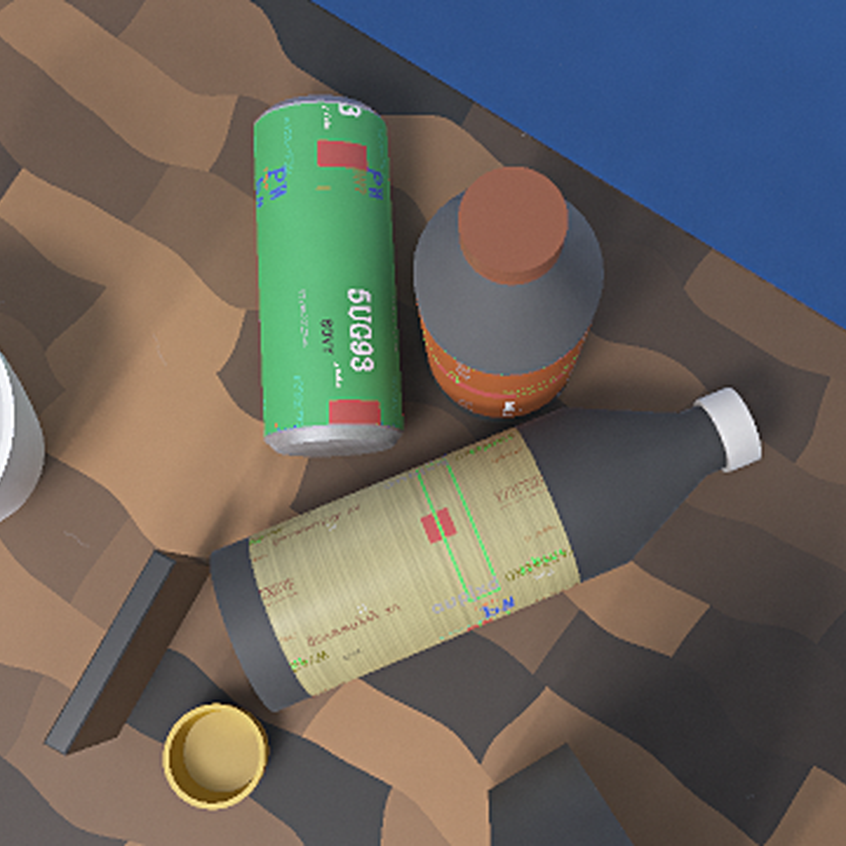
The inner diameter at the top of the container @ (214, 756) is 3.4 cm.
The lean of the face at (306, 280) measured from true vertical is 80°.
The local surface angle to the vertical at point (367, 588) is 81°.
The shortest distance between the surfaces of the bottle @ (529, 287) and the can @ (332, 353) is 1.1 cm.
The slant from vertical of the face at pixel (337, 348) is 78°.
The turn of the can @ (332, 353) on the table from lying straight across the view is 87°.
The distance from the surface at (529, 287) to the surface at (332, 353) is 11.5 cm.
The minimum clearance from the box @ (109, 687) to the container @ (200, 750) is 2.1 cm.
